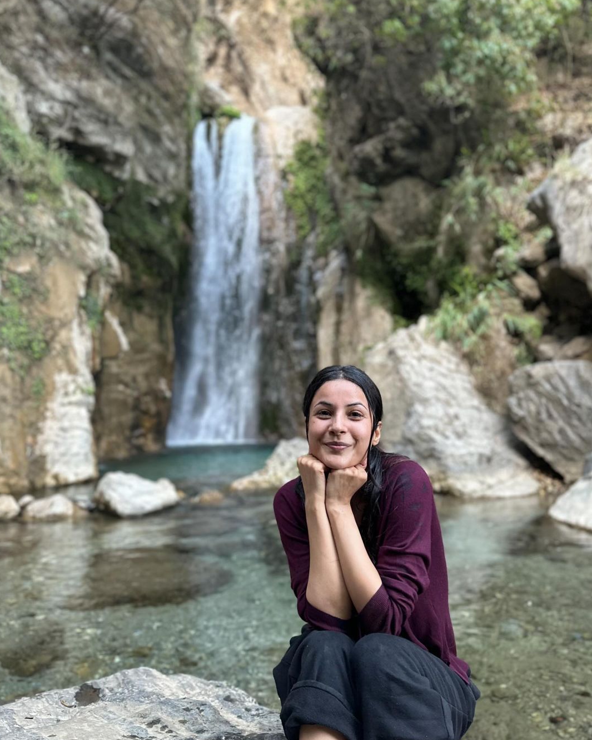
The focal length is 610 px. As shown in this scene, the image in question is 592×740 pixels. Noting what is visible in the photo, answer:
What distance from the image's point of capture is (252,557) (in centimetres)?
572

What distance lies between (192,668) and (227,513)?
13.9 feet

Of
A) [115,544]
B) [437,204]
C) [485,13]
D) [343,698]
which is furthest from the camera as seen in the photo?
[437,204]

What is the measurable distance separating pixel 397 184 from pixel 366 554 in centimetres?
1212

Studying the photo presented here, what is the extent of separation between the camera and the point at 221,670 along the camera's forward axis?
11.2 ft

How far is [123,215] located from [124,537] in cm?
1007

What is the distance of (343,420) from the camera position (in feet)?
6.33

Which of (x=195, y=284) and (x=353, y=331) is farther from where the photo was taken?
(x=195, y=284)

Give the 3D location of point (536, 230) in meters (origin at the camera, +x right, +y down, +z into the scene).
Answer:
(3.97, -2.30, 10.10)

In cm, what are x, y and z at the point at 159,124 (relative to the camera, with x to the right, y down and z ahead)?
(-356, -642, 1602)

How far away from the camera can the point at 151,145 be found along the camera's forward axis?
15645 mm

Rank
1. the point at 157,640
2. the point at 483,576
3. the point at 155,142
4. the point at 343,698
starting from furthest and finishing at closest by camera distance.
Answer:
the point at 155,142, the point at 483,576, the point at 157,640, the point at 343,698

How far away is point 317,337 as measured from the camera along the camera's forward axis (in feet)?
52.2

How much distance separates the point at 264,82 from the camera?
24.8m

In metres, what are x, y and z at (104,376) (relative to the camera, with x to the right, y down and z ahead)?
(-4.21, 0.13, 13.51)

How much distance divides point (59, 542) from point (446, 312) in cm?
684

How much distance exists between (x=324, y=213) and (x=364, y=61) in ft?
14.2

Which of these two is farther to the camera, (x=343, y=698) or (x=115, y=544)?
(x=115, y=544)

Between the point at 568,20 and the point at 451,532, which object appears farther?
the point at 568,20

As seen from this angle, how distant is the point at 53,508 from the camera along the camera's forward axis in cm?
749

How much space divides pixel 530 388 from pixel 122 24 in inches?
490

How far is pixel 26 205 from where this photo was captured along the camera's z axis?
31.2 ft

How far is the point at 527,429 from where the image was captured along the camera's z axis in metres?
8.37
